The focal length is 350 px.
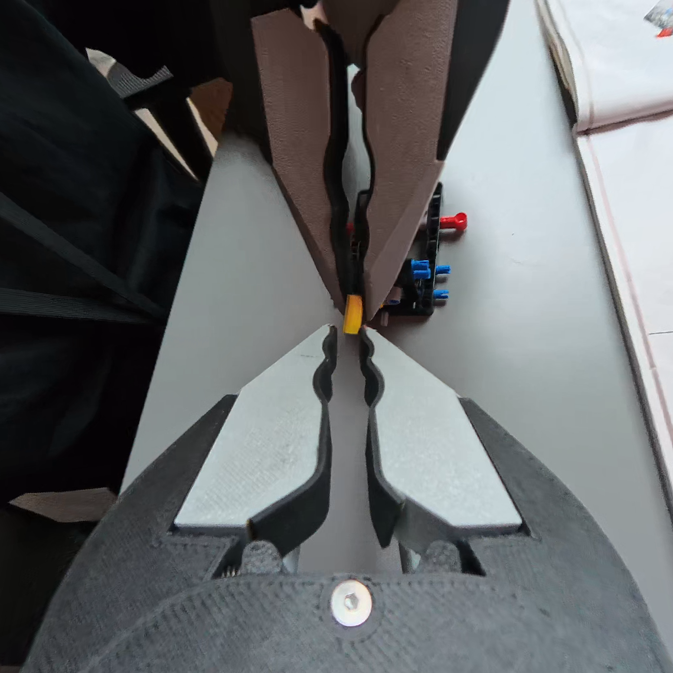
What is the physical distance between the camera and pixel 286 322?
0.779 ft

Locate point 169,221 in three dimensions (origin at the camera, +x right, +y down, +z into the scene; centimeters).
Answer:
(-14.2, -9.6, 31.6)

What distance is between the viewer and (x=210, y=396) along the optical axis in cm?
23.5

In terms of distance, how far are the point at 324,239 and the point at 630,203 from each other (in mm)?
171

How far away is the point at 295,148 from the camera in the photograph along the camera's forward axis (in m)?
0.130

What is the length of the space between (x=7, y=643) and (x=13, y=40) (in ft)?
1.229

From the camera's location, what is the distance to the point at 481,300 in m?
0.198

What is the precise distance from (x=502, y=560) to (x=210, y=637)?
46mm

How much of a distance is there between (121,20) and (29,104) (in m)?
0.159

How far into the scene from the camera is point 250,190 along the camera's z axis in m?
0.300

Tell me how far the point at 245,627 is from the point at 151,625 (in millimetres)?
13

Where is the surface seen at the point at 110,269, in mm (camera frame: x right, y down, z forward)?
(-164, -47, 267)

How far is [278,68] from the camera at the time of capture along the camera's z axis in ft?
0.402

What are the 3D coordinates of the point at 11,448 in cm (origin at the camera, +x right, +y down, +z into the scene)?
(-19.2, 6.8, 21.1)

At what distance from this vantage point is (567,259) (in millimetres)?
190

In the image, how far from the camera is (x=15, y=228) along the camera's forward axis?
20.9 cm

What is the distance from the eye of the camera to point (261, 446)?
7.9 cm
